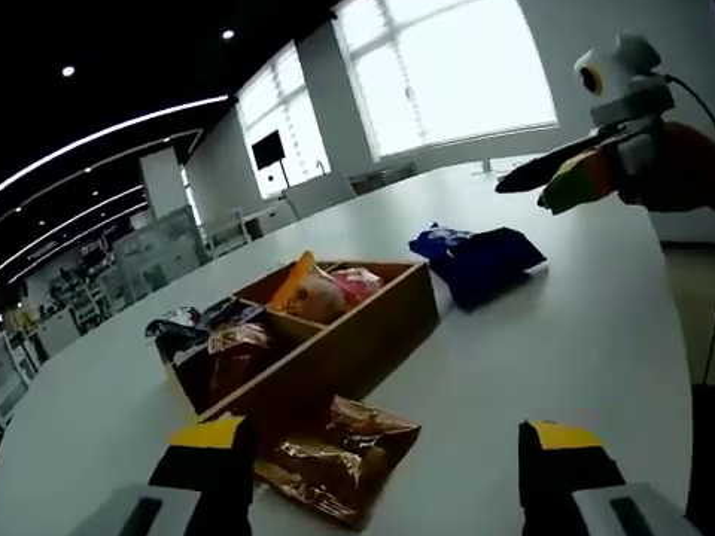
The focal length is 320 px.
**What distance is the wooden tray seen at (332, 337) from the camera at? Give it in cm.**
roughly 18.8 cm

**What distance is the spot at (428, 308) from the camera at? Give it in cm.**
roughly 25.2 cm

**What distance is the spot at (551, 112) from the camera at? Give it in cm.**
roughly 169.9 cm

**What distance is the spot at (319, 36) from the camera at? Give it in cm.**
roughly 261.9 cm

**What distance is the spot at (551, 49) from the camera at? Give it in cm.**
roughly 142.9 cm

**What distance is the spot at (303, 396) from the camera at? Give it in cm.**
roughly 17.3 cm

